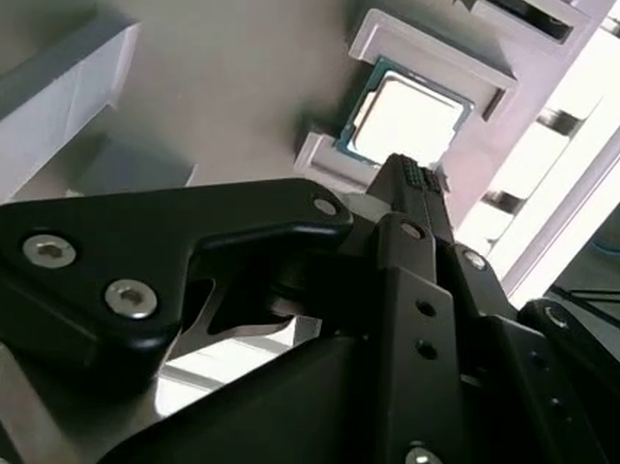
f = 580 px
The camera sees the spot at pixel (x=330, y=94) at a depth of 21 cm.
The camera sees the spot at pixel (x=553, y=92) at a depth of 21 cm.
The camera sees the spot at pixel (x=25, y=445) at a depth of 8 cm.
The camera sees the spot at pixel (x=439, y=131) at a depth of 20 cm.
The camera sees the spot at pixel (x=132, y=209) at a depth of 9 cm.
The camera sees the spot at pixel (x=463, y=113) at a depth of 20 cm.
